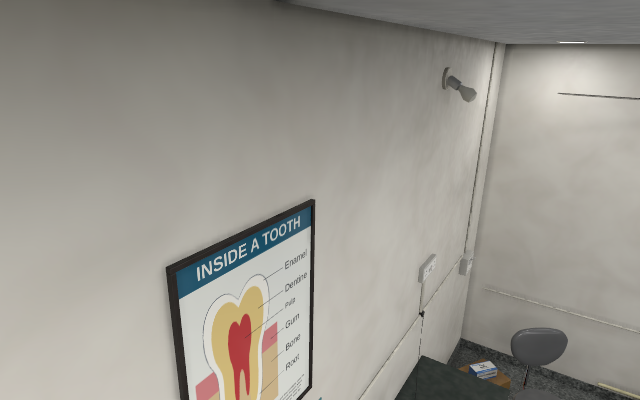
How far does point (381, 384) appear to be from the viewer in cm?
222.6

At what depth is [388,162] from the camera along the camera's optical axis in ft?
5.624

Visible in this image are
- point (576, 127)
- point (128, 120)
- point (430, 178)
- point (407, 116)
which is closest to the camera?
point (128, 120)

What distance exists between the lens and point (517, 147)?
338.3cm

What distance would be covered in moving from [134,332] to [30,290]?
0.747 ft

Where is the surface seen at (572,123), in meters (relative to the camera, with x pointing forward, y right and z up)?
(3.133, 1.897, 0.575)

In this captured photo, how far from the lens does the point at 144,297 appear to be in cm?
81.3

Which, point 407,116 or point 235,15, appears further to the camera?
point 407,116

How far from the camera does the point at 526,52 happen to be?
3.173m

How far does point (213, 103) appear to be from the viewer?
86.5cm

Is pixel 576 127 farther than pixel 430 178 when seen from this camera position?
Yes

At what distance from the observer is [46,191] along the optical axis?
0.624m

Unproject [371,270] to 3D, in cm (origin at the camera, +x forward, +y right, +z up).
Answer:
(178.7, 22.1, -30.2)

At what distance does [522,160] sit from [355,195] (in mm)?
2430

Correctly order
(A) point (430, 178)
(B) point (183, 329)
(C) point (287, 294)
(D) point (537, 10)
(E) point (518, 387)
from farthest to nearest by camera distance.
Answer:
1. (E) point (518, 387)
2. (A) point (430, 178)
3. (C) point (287, 294)
4. (D) point (537, 10)
5. (B) point (183, 329)

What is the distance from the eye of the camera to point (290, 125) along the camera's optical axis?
1102 mm

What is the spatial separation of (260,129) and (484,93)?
240.7 cm

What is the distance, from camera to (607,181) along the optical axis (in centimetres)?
311.0

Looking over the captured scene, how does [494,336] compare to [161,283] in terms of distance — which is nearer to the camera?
[161,283]

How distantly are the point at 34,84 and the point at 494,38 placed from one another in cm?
250.6

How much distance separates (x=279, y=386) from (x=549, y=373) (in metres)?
3.393

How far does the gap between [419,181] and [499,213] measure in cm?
183.9

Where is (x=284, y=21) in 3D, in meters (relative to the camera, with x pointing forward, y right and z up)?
(1.002, -0.085, 0.429)
